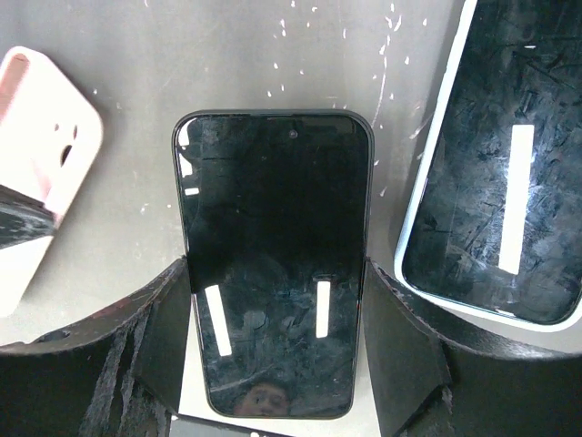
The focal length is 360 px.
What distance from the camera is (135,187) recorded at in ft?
0.641

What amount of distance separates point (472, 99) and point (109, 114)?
0.177 m

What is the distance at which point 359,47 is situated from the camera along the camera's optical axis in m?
0.153

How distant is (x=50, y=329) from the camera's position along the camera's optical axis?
0.233 metres

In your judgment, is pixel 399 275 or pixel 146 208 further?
pixel 146 208

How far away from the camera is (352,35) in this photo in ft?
0.502

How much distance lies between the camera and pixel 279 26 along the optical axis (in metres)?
0.160

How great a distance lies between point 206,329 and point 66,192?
0.107m

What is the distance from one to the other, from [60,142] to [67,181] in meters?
0.034

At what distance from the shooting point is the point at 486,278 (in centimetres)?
14.7

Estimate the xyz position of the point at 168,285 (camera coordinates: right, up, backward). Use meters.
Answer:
(-0.039, -0.020, -0.113)

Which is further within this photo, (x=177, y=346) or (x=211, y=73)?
(x=211, y=73)

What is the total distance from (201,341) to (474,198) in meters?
0.129

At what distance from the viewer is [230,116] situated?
119 millimetres

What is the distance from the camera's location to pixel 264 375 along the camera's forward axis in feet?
0.522

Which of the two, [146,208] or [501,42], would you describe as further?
[146,208]

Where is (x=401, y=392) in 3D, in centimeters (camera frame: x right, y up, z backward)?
(2.9, -4.5, -9.2)
